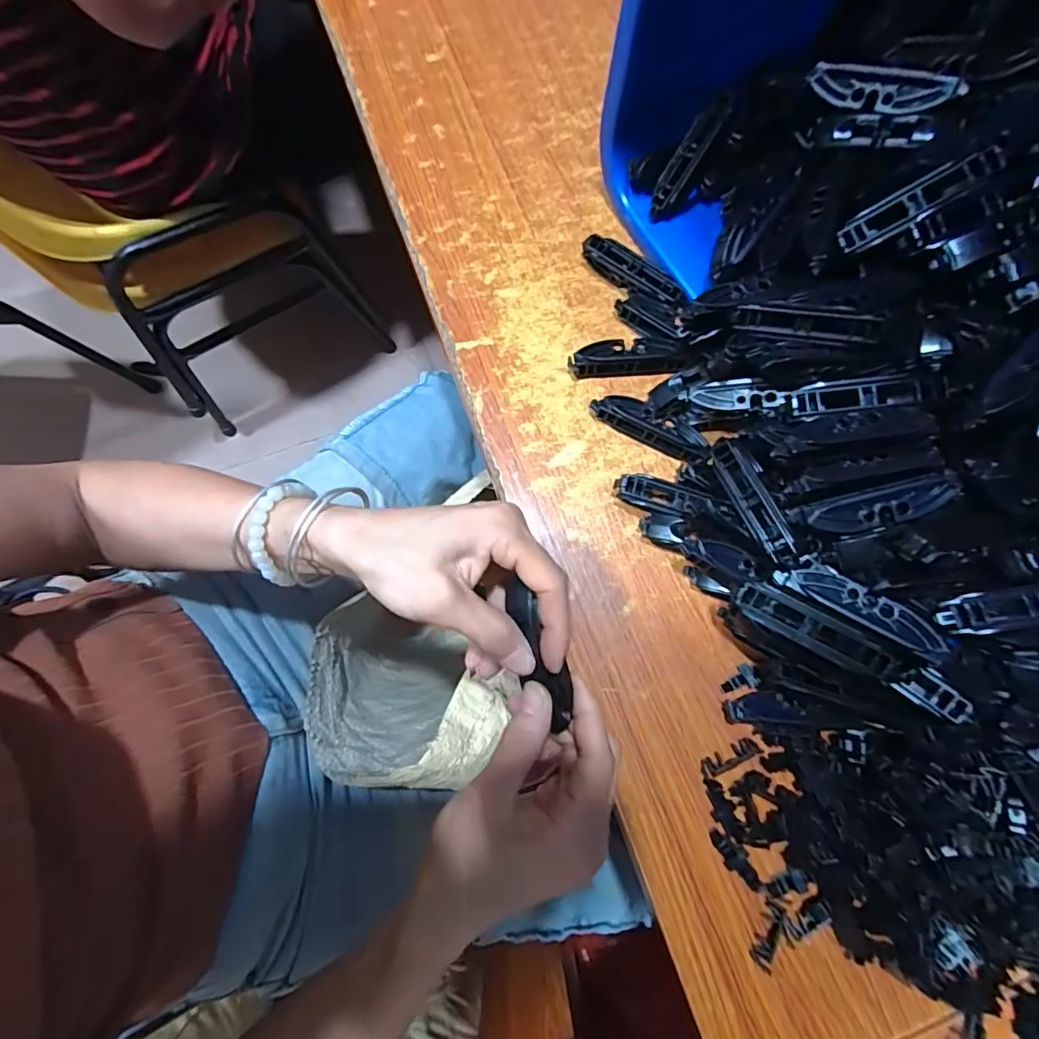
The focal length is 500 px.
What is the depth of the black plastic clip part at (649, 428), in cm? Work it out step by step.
Opposite edges: (595, 400), (707, 456)
Real size ≈ 8.2 cm
Size in the image = √((707 − 595)² + (456 − 400)²) = 125 px
Distance = focal length × real size ÷ size in the image = 500 × 8.2 ÷ 125 = 32.8 cm
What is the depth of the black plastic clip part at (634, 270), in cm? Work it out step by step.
Opposite edges: (582, 242), (684, 304)
Real size ≈ 8.3 cm
Size in the image = √((684 − 582)² + (304 − 242)²) = 119 px
Distance = focal length × real size ÷ size in the image = 500 × 8.3 ÷ 119 = 34.9 cm
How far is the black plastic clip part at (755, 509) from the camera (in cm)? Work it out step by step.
Opposite edges: (719, 442), (790, 564)
Real size ≈ 7.9 cm
Size in the image = √((790 − 719)² + (564 − 442)²) = 141 px
Distance = focal length × real size ÷ size in the image = 500 × 7.9 ÷ 141 = 28.0 cm
